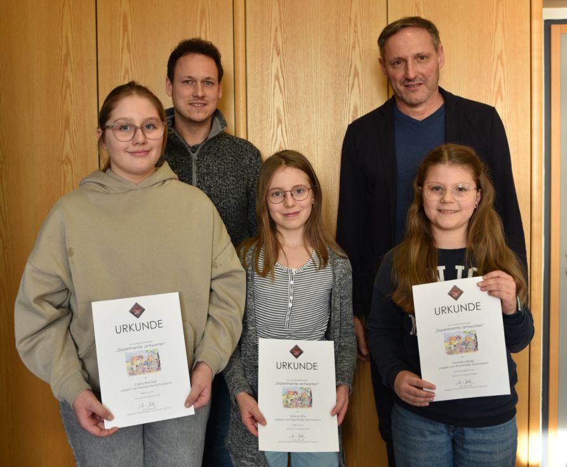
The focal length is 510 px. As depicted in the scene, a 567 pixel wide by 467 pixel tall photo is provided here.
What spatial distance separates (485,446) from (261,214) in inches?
43.3

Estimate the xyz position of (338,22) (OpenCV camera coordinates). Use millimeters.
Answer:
(278, -1075, 2582)

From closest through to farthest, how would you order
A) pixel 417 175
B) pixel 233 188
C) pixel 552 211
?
pixel 417 175 < pixel 233 188 < pixel 552 211

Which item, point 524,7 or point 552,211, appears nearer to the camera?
point 524,7

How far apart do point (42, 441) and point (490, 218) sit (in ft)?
8.12

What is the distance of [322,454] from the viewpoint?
181 centimetres

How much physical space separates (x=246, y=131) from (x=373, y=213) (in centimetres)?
81

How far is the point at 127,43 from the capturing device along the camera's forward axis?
2.59 meters

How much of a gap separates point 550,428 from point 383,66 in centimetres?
240

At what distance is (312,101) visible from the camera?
8.57 feet

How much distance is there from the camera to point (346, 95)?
261 centimetres

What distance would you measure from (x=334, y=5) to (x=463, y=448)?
211cm

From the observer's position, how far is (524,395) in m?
2.56

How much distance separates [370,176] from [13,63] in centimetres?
191

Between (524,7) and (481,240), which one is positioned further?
(524,7)

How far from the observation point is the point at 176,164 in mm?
2277

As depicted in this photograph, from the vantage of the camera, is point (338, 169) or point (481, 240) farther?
point (338, 169)

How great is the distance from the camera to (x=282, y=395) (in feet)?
5.69

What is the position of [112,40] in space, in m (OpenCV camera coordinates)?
(-0.87, -0.98, 2.59)

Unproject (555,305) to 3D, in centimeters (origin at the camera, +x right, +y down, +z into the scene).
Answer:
(165, 44, 307)

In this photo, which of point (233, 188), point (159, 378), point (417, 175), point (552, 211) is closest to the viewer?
point (159, 378)

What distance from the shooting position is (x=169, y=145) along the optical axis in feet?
7.55

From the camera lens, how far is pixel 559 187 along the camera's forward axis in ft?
10.0
